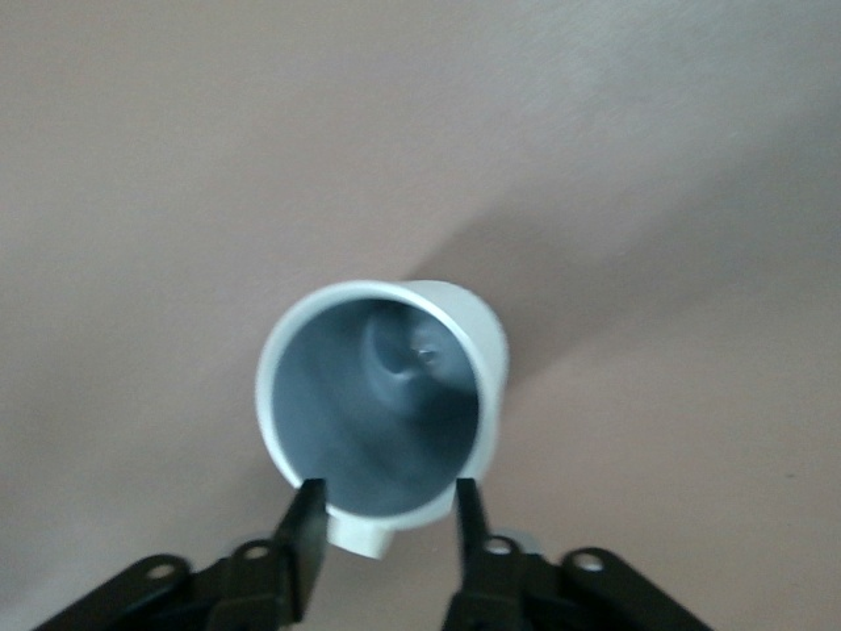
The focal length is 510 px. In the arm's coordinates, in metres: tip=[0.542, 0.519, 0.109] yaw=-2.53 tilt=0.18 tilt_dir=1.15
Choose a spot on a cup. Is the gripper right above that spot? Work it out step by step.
Cup: at (381, 375)
Spot straight below the gripper: (424, 413)
Offset right in the image ≈ -0.021 m
Offset up in the image ≈ 0.017 m
Image right, in the arm's axes = (cos(yaw), sin(yaw)) = (cos(-2.53), sin(-2.53)) = (-0.819, -0.574)
Image up, in the arm's axes = (-sin(yaw), cos(yaw)) = (0.574, -0.819)
Move = offset right × image right + offset up × image up = -0.021 × (-0.819, -0.574) + 0.017 × (0.574, -0.819) = (0.027, -0.002) m
Target = tip + move = (0.542, 0.519) + (0.027, -0.002) = (0.569, 0.517) m
Distance to move = √(0.027² + (-0.002)²) = 0.027 m
Lined up (within 0.02 m)? 0.027 ≥ 0.02, so no
